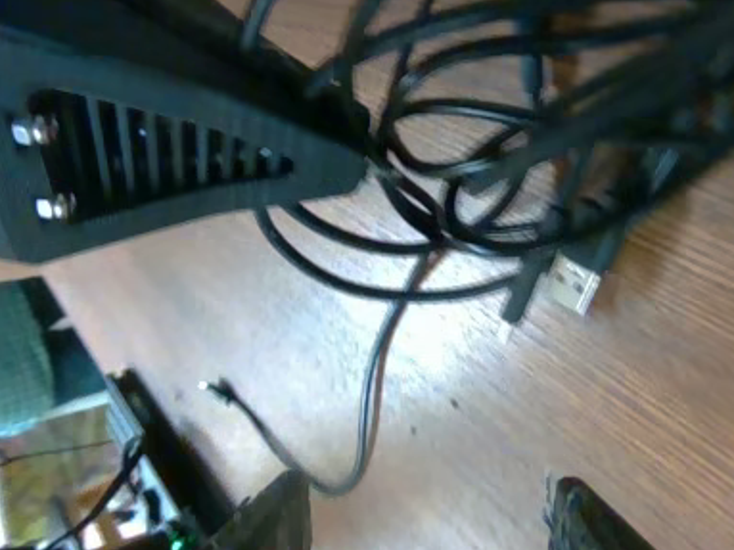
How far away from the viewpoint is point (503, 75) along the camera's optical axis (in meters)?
0.187

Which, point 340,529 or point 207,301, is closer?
point 340,529

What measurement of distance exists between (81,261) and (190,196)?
1.937 ft

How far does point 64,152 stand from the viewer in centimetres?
12.8

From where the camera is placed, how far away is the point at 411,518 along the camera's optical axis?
0.263m

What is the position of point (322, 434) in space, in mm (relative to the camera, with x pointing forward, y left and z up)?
(314, 21, -79)

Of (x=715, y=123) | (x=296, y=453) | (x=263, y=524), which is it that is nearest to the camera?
(x=263, y=524)

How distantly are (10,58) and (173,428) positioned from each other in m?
0.445

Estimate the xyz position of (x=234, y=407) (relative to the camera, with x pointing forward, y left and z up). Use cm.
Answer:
(40.2, 8.1, -8.3)

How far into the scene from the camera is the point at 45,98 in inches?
4.65

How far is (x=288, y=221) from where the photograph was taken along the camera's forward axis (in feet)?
1.008

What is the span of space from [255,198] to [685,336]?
11.1 cm

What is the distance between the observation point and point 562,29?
16.4 centimetres

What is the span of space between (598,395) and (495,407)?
0.146 ft

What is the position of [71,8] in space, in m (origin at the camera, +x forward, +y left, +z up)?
(0.111, 0.049, 0.045)

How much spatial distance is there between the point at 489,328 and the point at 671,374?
0.065m

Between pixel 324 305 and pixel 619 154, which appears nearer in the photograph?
pixel 619 154

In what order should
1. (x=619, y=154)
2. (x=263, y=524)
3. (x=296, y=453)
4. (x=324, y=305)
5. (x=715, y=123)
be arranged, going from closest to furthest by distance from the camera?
(x=263, y=524)
(x=715, y=123)
(x=619, y=154)
(x=324, y=305)
(x=296, y=453)

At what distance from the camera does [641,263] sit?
0.159 metres

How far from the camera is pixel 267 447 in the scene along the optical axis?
370 millimetres

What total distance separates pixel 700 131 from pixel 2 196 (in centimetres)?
14.7

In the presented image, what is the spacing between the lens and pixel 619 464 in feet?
0.568

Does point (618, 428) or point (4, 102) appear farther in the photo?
point (618, 428)
